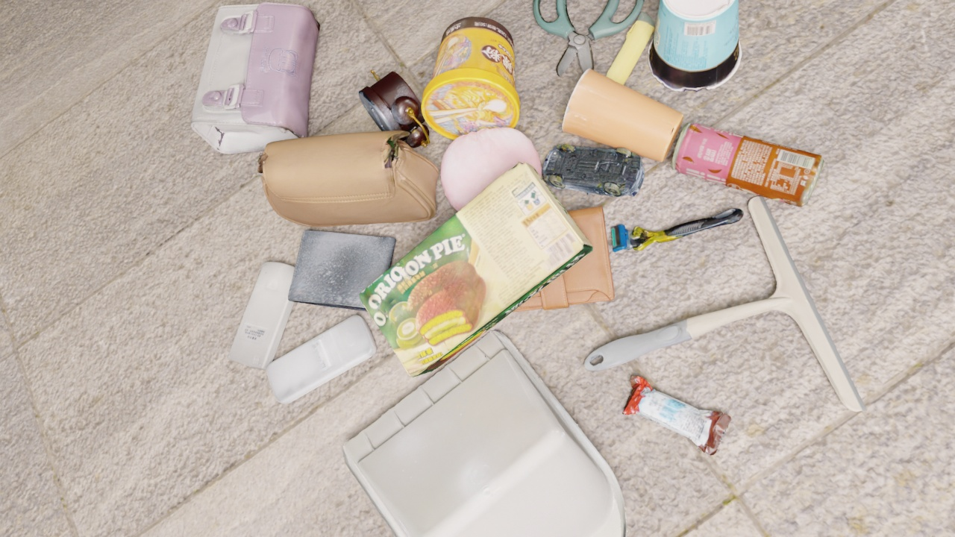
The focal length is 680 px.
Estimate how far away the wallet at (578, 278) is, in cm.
76.5
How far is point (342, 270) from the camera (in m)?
0.836
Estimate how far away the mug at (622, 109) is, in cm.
79.3
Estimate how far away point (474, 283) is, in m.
0.710
